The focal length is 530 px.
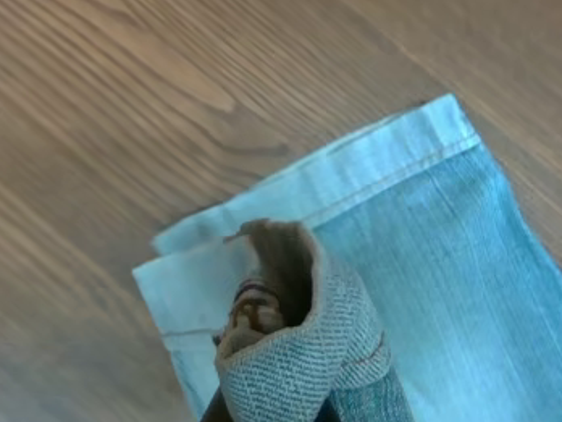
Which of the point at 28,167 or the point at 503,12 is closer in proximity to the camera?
the point at 28,167

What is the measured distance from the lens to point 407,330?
0.305 m

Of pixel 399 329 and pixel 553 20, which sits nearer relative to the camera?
pixel 399 329

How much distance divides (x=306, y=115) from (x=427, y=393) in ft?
0.580

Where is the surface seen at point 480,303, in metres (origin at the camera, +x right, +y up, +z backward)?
(0.118, -0.054, -0.310)

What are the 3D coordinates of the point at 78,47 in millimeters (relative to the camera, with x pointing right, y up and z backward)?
(-118, 95, -305)

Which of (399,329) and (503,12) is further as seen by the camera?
(503,12)

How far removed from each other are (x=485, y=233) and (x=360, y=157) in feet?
0.286

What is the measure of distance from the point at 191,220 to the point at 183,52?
9.9 centimetres

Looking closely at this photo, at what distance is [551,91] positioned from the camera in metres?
0.325

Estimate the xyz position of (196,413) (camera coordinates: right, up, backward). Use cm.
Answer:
(-4.8, -11.3, -29.2)

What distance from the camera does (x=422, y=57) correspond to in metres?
0.320

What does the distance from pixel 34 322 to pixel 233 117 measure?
16.1 centimetres

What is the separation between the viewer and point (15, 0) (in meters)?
0.305

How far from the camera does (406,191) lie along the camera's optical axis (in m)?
0.312

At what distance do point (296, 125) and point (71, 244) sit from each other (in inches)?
5.75

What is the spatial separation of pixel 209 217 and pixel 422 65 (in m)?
0.158

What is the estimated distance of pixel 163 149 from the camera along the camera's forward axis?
30.4cm

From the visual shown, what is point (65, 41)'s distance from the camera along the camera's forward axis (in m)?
0.305

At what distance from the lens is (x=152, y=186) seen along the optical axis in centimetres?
30.1

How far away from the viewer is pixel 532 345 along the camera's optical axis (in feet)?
1.014
